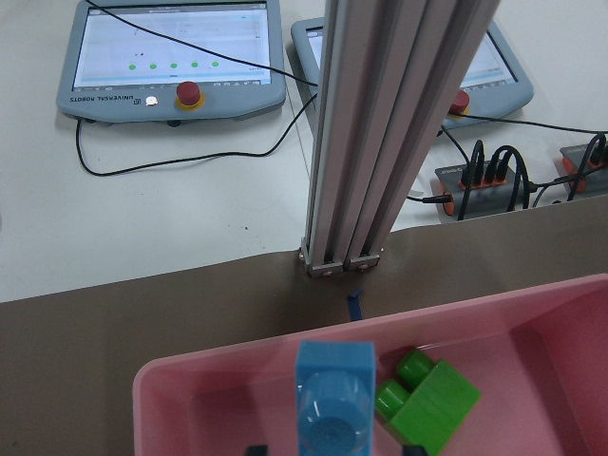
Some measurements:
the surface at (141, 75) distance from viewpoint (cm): 60.2
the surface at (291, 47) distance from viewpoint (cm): 66.3
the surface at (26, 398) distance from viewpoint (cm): 34.8
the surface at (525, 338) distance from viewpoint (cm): 38.0
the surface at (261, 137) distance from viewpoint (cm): 60.0
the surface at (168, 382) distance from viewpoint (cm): 29.2
